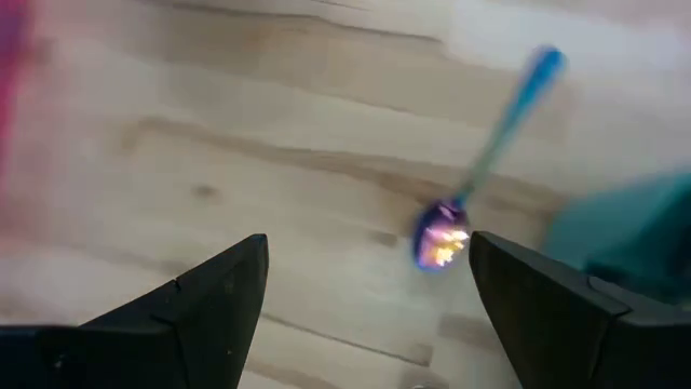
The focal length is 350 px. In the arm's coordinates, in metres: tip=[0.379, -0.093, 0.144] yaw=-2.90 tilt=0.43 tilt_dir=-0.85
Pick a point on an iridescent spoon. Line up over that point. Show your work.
Iridescent spoon: pixel (440, 235)
Spot straight below the gripper: (402, 220)
Offset right in the picture ≈ 0.028 m
Offset up in the picture ≈ -0.009 m
Picture right, in the arm's axes = (cos(yaw), sin(yaw)) = (cos(-2.90), sin(-2.90)) = (-0.971, -0.239)
Picture up, in the arm's axes = (-sin(yaw), cos(yaw)) = (0.239, -0.971)
Move = offset right × picture right + offset up × picture up = 0.028 × (-0.971, -0.239) + (-0.009) × (0.239, -0.971) = (-0.029, 0.002) m
Goal = tip + move = (0.379, -0.093) + (-0.029, 0.002) = (0.350, -0.091) m
Length of the move = √((-0.029)² + 0.002²) = 0.029 m
Lined up to begin with (within 0.02 m)? 0.029 ≥ 0.02, so no
